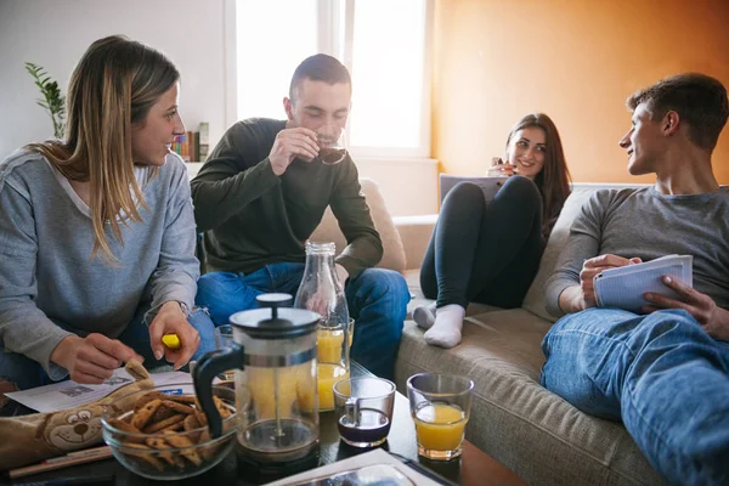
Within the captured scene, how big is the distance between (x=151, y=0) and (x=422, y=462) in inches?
149

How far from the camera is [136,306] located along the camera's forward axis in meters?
1.38

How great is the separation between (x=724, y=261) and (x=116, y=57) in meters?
1.56

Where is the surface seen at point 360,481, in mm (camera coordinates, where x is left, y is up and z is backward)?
(5, -284, -640)

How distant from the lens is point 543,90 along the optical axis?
133 inches

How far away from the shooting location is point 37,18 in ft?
11.0

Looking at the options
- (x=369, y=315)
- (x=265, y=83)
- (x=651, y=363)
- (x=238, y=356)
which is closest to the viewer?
(x=238, y=356)

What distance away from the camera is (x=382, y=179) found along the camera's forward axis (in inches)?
175

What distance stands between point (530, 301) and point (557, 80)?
191cm

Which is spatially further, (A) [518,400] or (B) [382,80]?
(B) [382,80]

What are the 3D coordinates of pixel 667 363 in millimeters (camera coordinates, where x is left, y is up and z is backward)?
(-497, -198, -883)

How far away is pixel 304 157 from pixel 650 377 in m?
1.08

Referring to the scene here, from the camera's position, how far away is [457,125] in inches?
170

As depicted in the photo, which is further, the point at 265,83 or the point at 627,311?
the point at 265,83

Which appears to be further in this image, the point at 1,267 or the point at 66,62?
the point at 66,62

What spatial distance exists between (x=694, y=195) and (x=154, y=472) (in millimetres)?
1458

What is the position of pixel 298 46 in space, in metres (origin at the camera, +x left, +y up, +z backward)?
(0.52, 1.55, -4.26)

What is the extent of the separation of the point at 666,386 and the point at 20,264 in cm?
125

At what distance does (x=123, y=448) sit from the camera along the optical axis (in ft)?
2.16

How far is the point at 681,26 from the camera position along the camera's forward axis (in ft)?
8.07

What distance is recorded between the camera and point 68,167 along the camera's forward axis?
3.95 ft

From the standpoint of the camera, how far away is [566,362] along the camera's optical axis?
1176mm

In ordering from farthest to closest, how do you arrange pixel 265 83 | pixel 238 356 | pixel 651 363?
pixel 265 83
pixel 651 363
pixel 238 356
